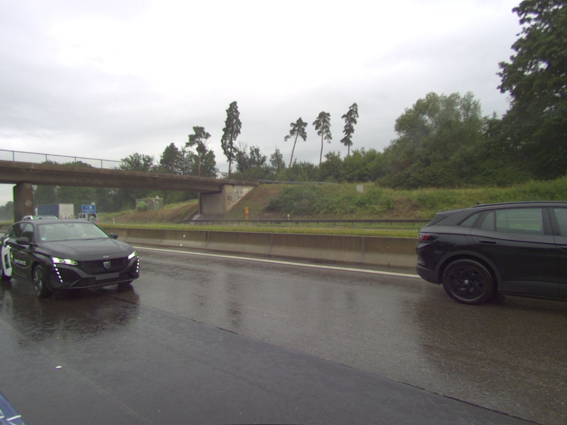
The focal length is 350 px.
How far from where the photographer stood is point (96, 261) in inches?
265

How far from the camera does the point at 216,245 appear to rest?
47.0 feet

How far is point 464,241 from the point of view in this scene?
5850 mm

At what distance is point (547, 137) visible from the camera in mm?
35342

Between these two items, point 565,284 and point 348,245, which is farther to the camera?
point 348,245

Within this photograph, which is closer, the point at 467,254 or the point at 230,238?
the point at 467,254

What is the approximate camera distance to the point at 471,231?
19.3 feet

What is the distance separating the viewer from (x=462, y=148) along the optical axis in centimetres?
4224

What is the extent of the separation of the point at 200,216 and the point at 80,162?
2133 cm

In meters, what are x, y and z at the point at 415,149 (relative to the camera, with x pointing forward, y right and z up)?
(48.37, 17.58, 8.21)

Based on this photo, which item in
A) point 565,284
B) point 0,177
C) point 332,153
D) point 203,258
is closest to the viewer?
point 565,284

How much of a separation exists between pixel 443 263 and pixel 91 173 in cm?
3820

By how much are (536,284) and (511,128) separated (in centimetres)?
4142

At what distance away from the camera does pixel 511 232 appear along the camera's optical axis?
550cm

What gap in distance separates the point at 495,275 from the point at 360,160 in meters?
69.4

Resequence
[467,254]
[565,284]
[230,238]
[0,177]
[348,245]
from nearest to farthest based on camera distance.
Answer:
[565,284] → [467,254] → [348,245] → [230,238] → [0,177]

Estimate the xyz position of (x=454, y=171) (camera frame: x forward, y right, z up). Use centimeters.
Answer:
(4245, 1991, 466)

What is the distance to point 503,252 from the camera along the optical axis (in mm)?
5435

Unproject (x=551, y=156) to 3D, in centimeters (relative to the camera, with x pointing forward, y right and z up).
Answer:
(3601, 2620, 530)

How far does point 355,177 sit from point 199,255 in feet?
203

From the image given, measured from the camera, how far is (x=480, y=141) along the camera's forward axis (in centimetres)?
4251

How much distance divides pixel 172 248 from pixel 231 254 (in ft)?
12.7

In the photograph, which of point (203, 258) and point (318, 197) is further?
point (318, 197)
